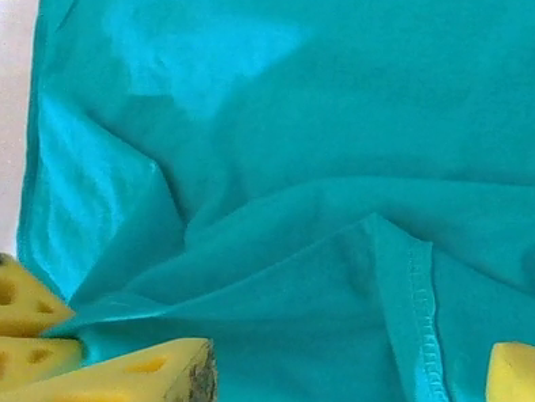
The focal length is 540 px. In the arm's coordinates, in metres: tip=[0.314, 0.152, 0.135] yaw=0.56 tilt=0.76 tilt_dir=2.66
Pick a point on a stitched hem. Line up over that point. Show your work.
Stitched hem: at (427, 325)
Spot straight below the gripper: (470, 322)
Gap right in the image: about -0.014 m
Gap up in the image: about -0.001 m
Image right, in the arm's axes = (cos(yaw), sin(yaw)) = (cos(0.56), sin(0.56)) = (0.847, 0.531)
Image up, in the arm's axes = (-sin(yaw), cos(yaw)) = (-0.531, 0.847)
Move = gap right * image right + gap up * image up = -0.014 * (0.847, 0.531) + (-0.001) * (-0.531, 0.847) = (-0.011, -0.008) m
Target = tip + move = (0.314, 0.152) + (-0.011, -0.008) = (0.303, 0.144) m
Distance to move = sqrt((-0.011)^2 + (-0.008)^2) = 0.014 m
Lined up before moving (within 0.02 m)? 0.014 < 0.02, so yes
